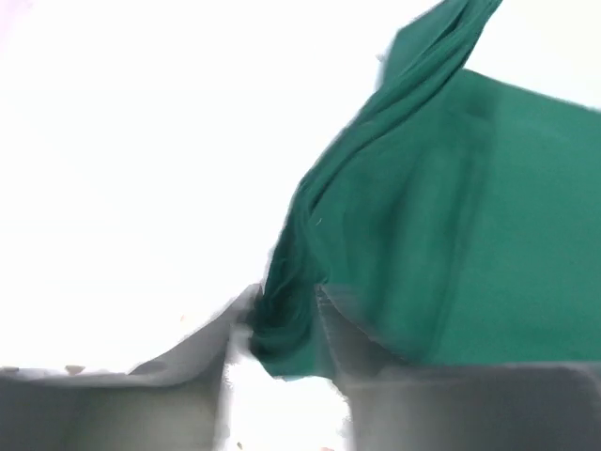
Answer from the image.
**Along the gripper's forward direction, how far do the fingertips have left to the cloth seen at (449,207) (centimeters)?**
14.3 centimeters.

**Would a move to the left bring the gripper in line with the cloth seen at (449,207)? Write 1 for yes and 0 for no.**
0

